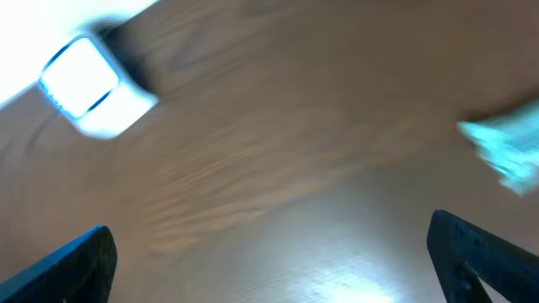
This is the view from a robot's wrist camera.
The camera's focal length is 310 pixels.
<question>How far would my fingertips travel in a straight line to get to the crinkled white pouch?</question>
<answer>approx. 14.4 inches</answer>
